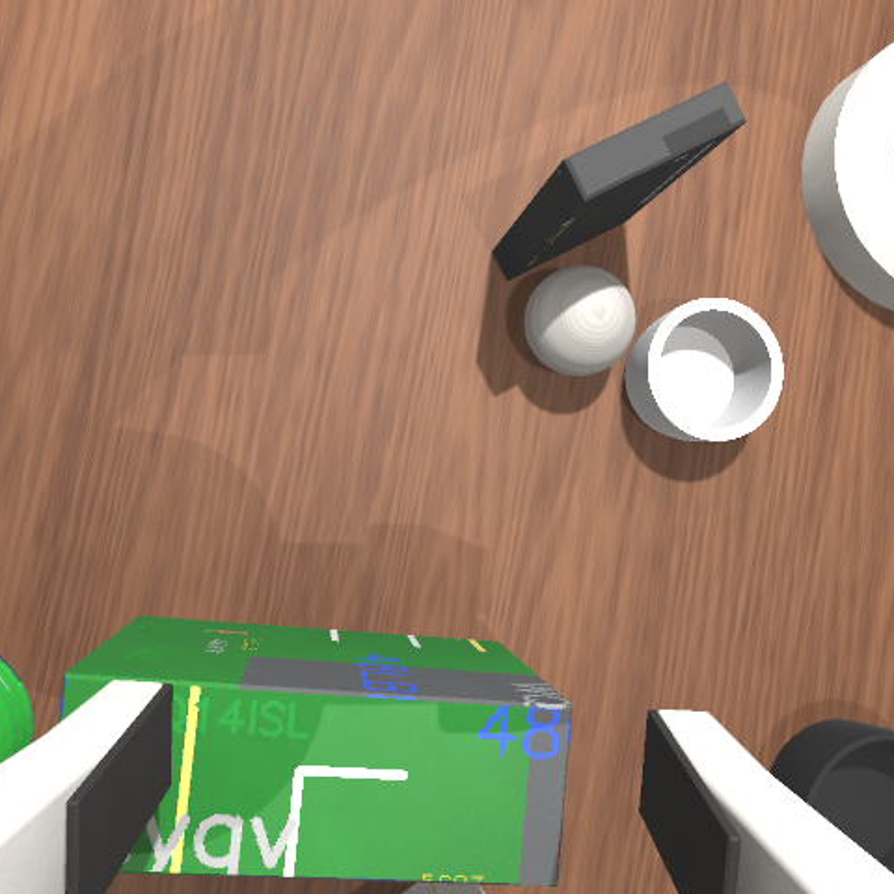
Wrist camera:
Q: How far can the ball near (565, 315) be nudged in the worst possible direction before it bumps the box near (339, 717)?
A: 3.2 inches.
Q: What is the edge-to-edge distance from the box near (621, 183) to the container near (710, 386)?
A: 1.2 inches.
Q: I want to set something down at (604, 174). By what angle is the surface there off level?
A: 1 deg.
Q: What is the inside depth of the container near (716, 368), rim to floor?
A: 0.8 inches.
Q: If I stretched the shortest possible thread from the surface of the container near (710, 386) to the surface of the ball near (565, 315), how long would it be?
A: 0.2 inches.
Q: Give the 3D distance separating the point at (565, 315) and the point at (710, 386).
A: 2.5 inches.
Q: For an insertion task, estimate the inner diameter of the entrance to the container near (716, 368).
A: 1.4 inches.
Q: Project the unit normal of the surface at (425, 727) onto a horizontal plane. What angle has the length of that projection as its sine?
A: 0 deg.
